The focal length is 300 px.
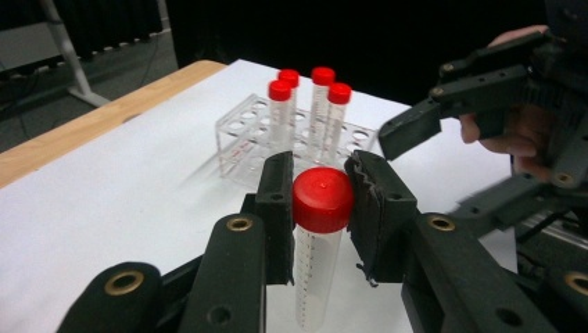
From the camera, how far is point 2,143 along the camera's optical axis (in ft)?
4.287

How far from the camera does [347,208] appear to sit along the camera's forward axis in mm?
90

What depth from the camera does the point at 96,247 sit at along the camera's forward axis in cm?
27.3

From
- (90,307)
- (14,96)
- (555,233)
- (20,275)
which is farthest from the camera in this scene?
(14,96)

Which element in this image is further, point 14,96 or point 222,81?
point 14,96

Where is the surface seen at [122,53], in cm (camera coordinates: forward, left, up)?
(211.4, 121.1, 80.3)

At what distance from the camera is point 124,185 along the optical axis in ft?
1.096

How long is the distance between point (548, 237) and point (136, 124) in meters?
1.388

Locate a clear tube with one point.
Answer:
(315, 276)

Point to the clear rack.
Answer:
[243, 146]

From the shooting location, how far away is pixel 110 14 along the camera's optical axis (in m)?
2.007

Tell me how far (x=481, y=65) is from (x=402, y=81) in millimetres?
814

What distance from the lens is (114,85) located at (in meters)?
1.745

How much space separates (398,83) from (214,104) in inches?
26.77

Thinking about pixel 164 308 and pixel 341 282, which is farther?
pixel 341 282

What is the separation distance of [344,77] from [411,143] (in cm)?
94.5

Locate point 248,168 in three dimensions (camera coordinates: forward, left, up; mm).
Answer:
(341, 51, -2)

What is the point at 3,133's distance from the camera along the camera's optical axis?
4.448ft

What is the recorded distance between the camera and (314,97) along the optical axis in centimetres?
30.3
